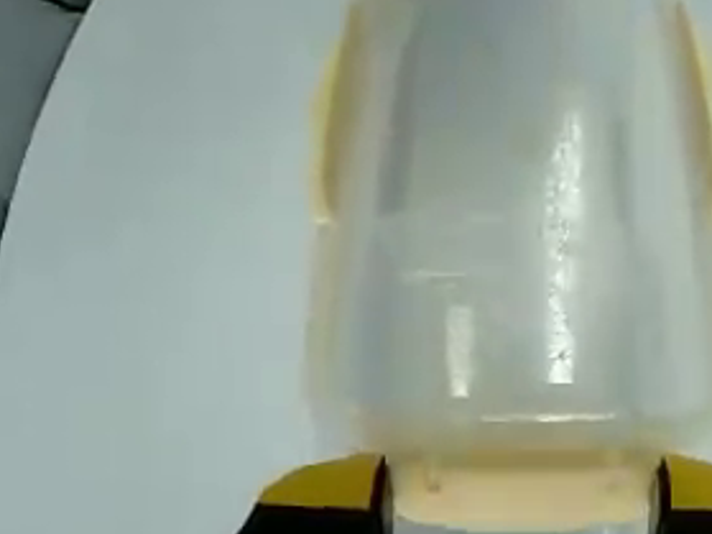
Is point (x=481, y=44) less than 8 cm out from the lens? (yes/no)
no
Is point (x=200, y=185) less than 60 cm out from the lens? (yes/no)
yes
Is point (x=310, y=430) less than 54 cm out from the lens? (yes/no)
yes
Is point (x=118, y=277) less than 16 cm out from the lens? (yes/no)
no
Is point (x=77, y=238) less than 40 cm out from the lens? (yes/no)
yes
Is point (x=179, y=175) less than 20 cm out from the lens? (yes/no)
no
